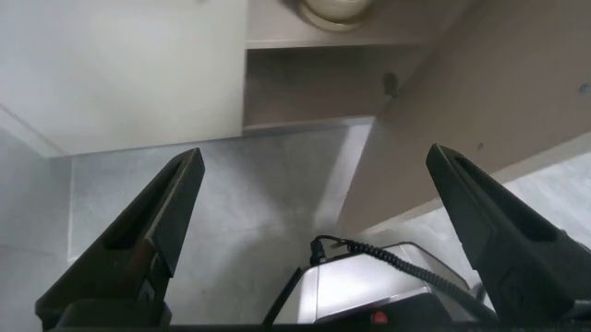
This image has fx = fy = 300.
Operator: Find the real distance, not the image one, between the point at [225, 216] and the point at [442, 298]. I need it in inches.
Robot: 21.7 inches
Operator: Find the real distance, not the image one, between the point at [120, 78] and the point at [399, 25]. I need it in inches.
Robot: 20.5 inches
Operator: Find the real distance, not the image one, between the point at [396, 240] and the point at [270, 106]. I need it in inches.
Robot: 20.7 inches
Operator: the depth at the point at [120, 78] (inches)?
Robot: 19.7 inches
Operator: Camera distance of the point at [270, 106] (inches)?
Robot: 31.4 inches
